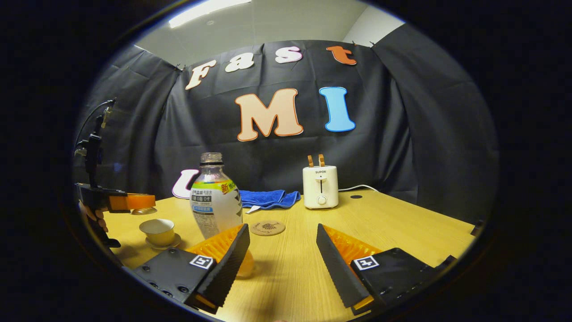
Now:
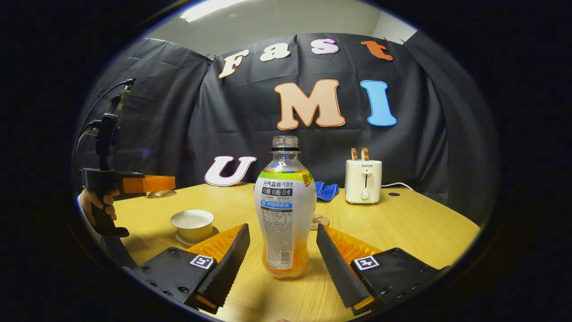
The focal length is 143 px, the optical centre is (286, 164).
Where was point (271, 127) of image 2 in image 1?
[232, 139]
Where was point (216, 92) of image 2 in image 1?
[182, 105]
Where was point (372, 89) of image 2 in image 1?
[331, 95]
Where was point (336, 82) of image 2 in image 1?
[295, 91]
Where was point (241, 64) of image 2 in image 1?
[207, 75]
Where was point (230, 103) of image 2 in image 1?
[194, 115]
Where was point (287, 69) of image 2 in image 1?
[249, 80]
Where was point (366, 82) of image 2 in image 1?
[325, 89]
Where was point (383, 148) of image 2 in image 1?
[342, 153]
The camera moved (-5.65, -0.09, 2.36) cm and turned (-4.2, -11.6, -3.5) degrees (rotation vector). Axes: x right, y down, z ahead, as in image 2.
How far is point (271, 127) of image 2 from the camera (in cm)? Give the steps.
Same point in image 1: (232, 139)
Lens distortion: too large to triangulate
Estimated depth ≈ 80.2 cm
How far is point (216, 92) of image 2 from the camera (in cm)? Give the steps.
Same point in image 1: (182, 105)
Lens distortion: too large to triangulate
Estimated depth ≈ 92.5 cm
